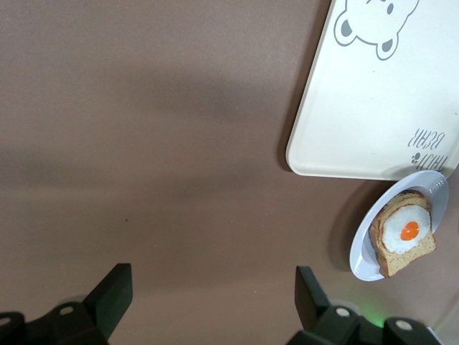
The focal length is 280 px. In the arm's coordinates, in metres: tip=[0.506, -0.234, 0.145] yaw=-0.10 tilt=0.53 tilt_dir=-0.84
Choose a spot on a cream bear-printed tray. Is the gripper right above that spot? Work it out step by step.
Cream bear-printed tray: at (378, 118)
Going straight down, the gripper lands at: (164, 180)
Offset right in the picture ≈ 0.294 m
Offset up in the picture ≈ 0.035 m
Picture right, in the arm's axes = (cos(yaw), sin(yaw)) = (cos(-0.10), sin(-0.10)) = (0.995, -0.100)
Picture up, in the arm's axes = (-sin(yaw), cos(yaw)) = (0.100, 0.995)
Move = offset right × picture right + offset up × picture up = 0.294 × (0.995, -0.100) + 0.035 × (0.100, 0.995) = (0.296, 0.005) m
Target = tip + move = (0.506, -0.234) + (0.296, 0.005) = (0.802, -0.229) m
Distance to move = √(0.296² + 0.005²) = 0.296 m
Lined up (within 0.02 m)? 0.296 ≥ 0.02, so no
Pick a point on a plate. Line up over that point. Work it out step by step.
Plate: at (429, 182)
Going straight down, the gripper lands at: (164, 180)
Offset right in the picture ≈ 0.411 m
Offset up in the picture ≈ -0.076 m
Picture right, in the arm's axes = (cos(yaw), sin(yaw)) = (cos(-0.10), sin(-0.10)) = (0.995, -0.100)
Picture up, in the arm's axes = (-sin(yaw), cos(yaw)) = (0.100, 0.995)
Move = offset right × picture right + offset up × picture up = 0.411 × (0.995, -0.100) + (-0.076) × (0.100, 0.995) = (0.401, -0.117) m
Target = tip + move = (0.506, -0.234) + (0.401, -0.117) = (0.907, -0.351) m
Distance to move = √(0.401² + (-0.117)²) = 0.418 m
Lined up before moving (within 0.02 m)? 0.418 ≥ 0.02, so no
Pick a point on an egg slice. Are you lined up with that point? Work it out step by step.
Egg slice: at (405, 228)
Going straight down, the gripper lands at: (164, 180)
Offset right in the picture ≈ 0.370 m
Offset up in the picture ≈ -0.148 m
Picture right, in the arm's axes = (cos(yaw), sin(yaw)) = (cos(-0.10), sin(-0.10)) = (0.995, -0.100)
Picture up, in the arm's axes = (-sin(yaw), cos(yaw)) = (0.100, 0.995)
Move = offset right × picture right + offset up × picture up = 0.370 × (0.995, -0.100) + (-0.148) × (0.100, 0.995) = (0.353, -0.184) m
Target = tip + move = (0.506, -0.234) + (0.353, -0.184) = (0.859, -0.418) m
Distance to move = √(0.353² + (-0.184)²) = 0.398 m
Lined up (within 0.02 m)? 0.398 ≥ 0.02, so no
